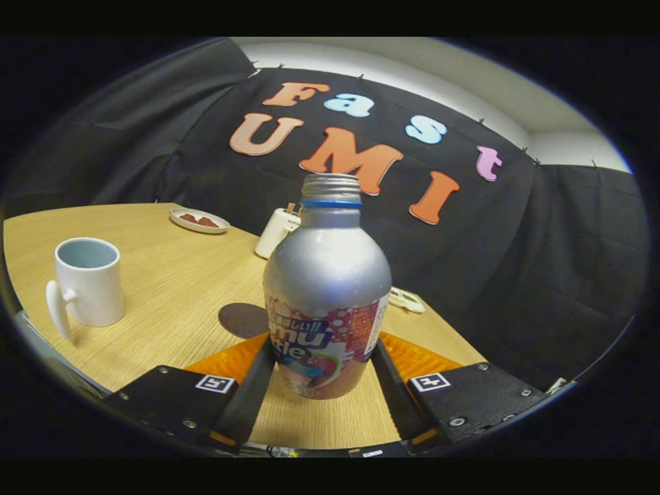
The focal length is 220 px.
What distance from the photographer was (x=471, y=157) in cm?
87.0

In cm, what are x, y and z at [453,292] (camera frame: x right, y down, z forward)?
(60.7, 24.7, 94.0)

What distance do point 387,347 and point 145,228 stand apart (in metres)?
0.618

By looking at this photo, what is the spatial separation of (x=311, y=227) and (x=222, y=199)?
1.003 meters

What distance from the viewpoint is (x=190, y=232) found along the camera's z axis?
586mm

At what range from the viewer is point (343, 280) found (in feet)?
0.305

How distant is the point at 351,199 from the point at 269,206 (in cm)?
90.3

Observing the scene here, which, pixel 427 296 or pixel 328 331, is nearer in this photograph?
pixel 328 331

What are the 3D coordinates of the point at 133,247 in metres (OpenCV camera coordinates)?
(-0.396, -0.002, 0.312)

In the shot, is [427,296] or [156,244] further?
[427,296]

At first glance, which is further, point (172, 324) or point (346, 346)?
point (172, 324)

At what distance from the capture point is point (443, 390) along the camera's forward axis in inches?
2.43

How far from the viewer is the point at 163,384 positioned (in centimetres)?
5.2

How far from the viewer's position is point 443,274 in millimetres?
937

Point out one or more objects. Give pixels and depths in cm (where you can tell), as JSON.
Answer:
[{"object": "coaster", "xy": [242, 320]}, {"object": "table", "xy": [173, 275], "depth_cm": 31.8}, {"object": "cup", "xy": [88, 280]}, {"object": "bottle", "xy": [326, 296], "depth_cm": 9.1}]

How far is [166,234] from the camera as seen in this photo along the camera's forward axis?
0.470 m

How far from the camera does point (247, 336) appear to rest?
270 mm

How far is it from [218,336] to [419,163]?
103.1cm
